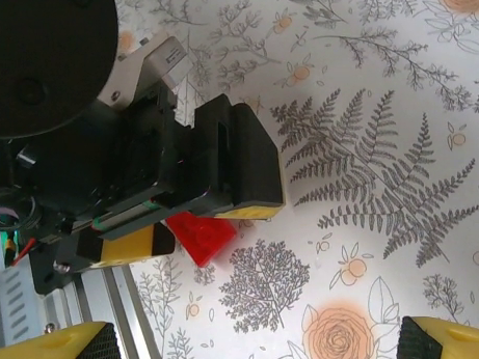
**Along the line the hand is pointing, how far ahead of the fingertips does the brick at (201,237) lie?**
162 mm.

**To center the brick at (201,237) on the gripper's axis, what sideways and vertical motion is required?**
35 mm to the left / 75 mm down.

